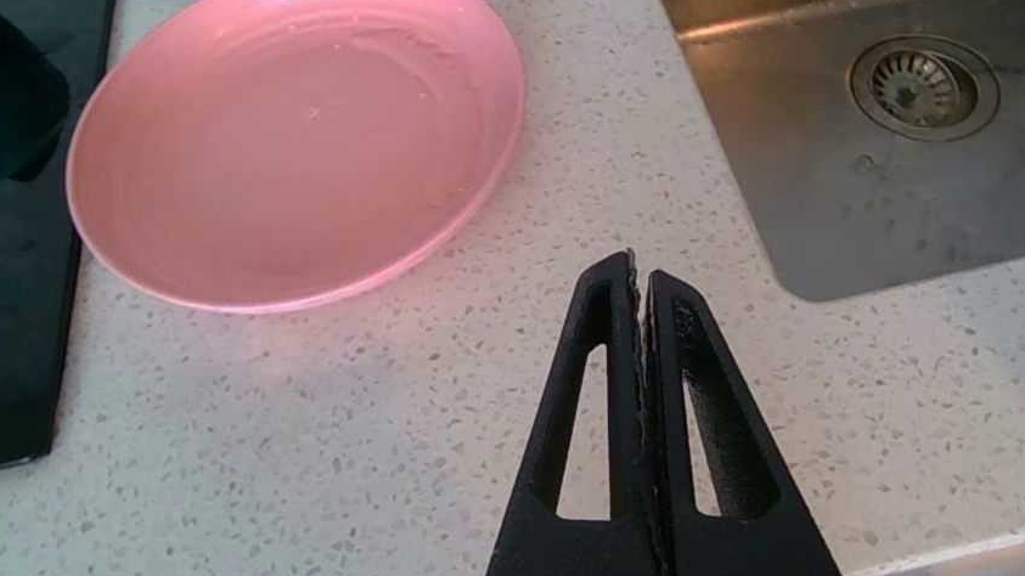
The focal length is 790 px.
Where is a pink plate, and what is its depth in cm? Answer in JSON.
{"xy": [302, 120], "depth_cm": 36.8}
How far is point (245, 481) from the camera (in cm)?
28.9
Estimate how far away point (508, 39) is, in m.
0.351
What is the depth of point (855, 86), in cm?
63.0
